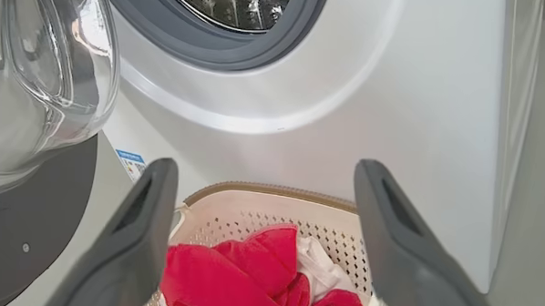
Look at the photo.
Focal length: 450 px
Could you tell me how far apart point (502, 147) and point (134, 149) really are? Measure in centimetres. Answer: In the real scene, point (502, 147) and point (134, 149) are separated by 52.9 cm, point to point.
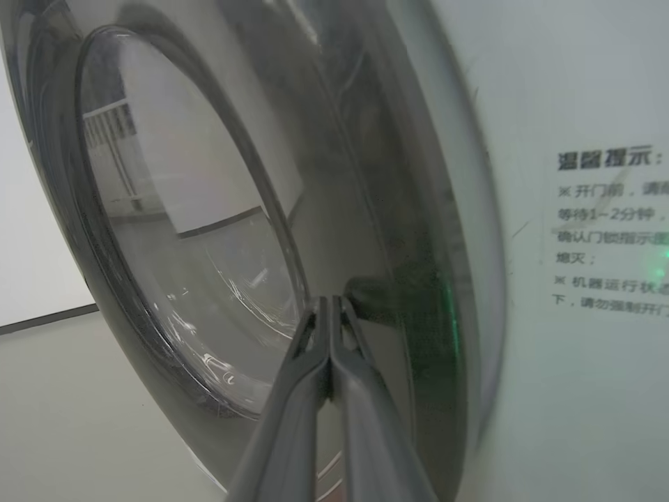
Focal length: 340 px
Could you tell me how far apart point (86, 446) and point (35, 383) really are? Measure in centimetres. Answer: In the real scene, point (86, 446) and point (35, 383) are separated by 43.5 cm, point to point.
